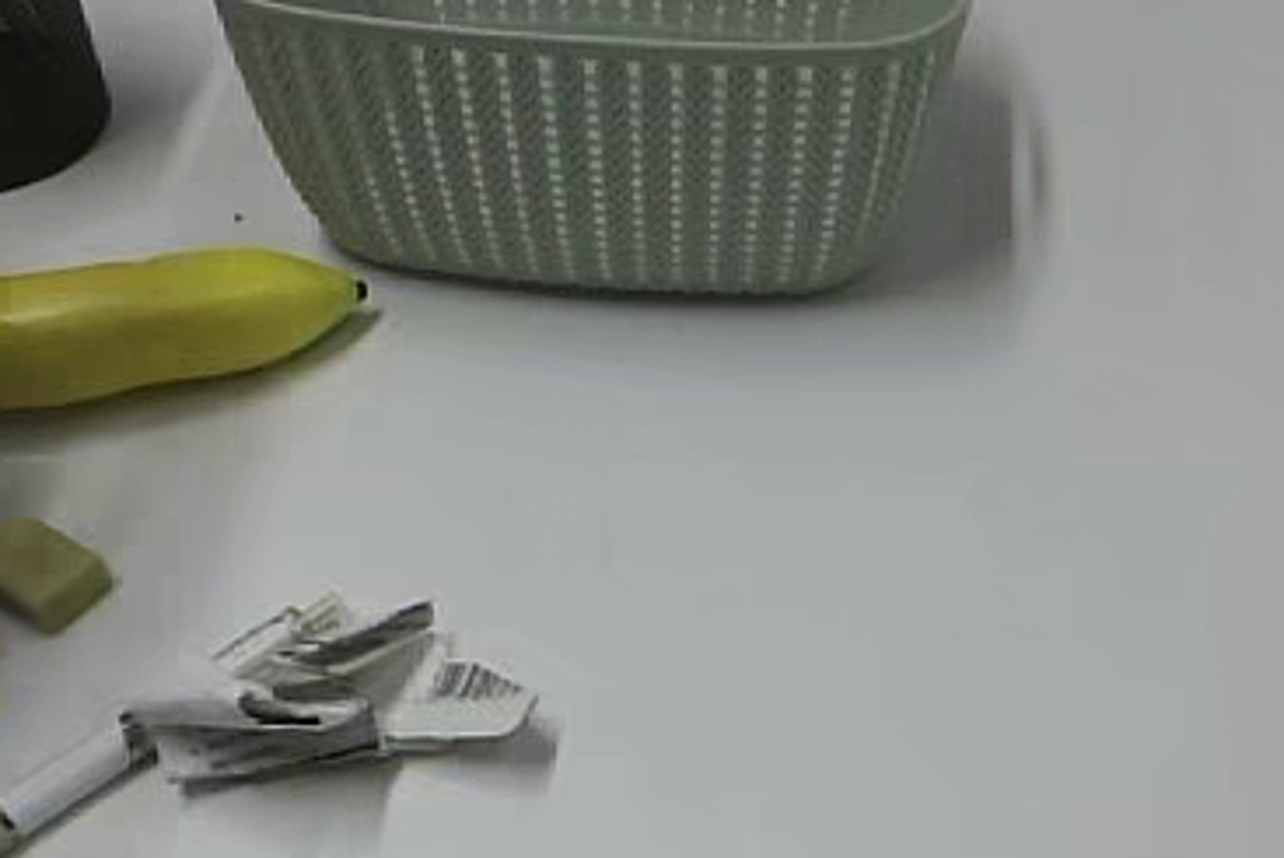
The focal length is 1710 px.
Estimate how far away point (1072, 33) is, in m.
0.602
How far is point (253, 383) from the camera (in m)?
0.488
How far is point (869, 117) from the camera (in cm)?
45.2
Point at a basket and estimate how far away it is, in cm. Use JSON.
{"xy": [635, 96], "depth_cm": 44.3}
